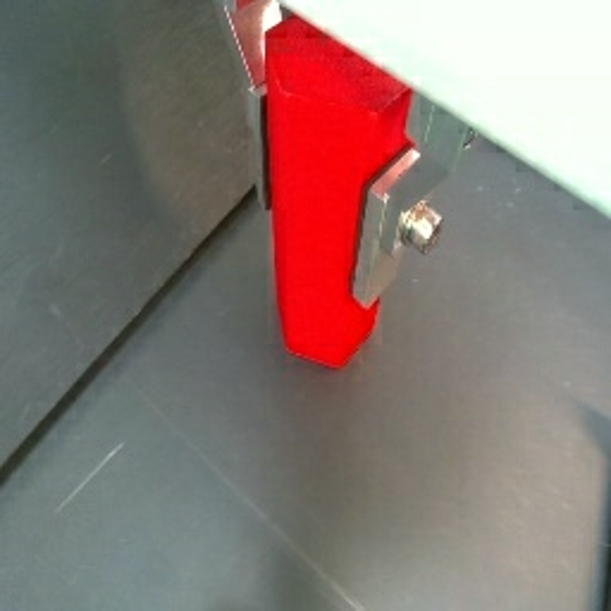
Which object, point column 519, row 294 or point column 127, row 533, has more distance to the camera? point column 519, row 294
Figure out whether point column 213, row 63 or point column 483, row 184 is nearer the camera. point column 213, row 63
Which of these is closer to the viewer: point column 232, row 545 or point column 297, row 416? point column 232, row 545
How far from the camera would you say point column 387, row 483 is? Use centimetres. 15.4 cm
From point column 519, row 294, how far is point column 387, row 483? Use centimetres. 11.0 cm
